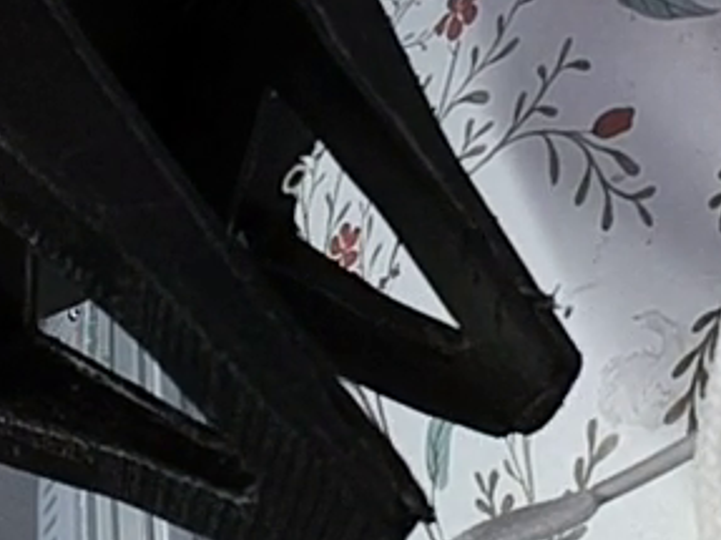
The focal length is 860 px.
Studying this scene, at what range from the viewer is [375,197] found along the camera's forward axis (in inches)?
4.55

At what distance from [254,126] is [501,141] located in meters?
0.098

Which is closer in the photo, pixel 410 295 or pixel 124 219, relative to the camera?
pixel 124 219

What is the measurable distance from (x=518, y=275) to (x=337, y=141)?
31 mm

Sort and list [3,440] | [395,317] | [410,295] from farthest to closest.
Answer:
[410,295] > [395,317] > [3,440]

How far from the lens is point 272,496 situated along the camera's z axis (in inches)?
3.04

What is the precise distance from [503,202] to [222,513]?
0.442ft

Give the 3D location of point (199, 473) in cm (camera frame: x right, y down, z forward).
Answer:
(-1.6, 2.1, 8.5)

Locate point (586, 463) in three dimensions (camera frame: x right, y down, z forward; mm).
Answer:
(43, 37, 157)

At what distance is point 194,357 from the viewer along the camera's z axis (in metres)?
0.075

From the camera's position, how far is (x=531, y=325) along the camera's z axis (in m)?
0.106

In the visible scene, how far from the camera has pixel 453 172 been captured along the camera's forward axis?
0.109m

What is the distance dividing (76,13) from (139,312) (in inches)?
1.94

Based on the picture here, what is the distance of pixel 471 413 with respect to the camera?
0.116 m

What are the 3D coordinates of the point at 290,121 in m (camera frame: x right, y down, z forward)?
(-0.011, -0.023, 0.131)

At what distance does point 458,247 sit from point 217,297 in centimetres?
4.2

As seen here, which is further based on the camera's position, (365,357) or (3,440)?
(365,357)

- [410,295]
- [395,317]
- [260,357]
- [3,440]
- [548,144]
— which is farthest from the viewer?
[410,295]

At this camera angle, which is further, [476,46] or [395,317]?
[476,46]

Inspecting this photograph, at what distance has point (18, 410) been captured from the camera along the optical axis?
9.7cm

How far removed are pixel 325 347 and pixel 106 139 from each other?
59mm

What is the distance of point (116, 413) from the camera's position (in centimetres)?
9.6

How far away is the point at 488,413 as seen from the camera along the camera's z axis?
0.114m
